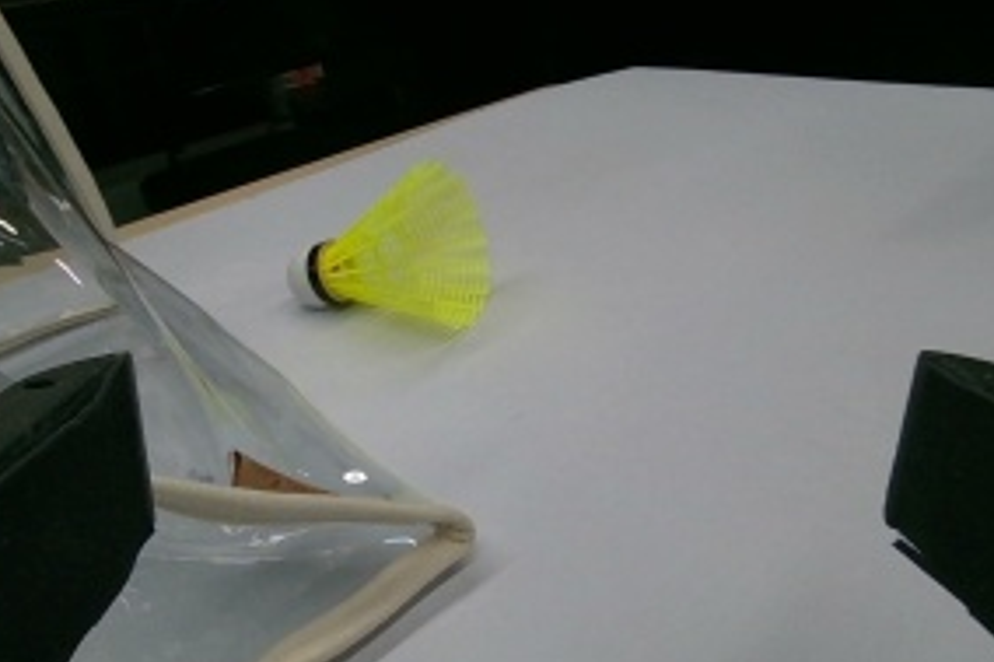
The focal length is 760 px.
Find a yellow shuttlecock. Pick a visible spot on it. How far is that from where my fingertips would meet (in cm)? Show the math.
Where the fingertips would meet: pixel (530, 428), depth ≈ 11.4 cm
Yellow shuttlecock: pixel (404, 253), depth ≈ 29.8 cm
Forward = object depth - fingertip depth = 29.8 - 11.4 = 18.4 cm
Right of the fingertips ≈ -3.4 cm
Down from the fingertips ≈ -5.6 cm
Straight-line distance = √(forward² + right² + down²) = √(18.4² + (-3.4)² + (-5.6)²) = 19.5 cm
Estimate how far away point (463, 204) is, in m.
0.304
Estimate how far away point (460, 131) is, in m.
0.559
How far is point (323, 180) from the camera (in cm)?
49.1
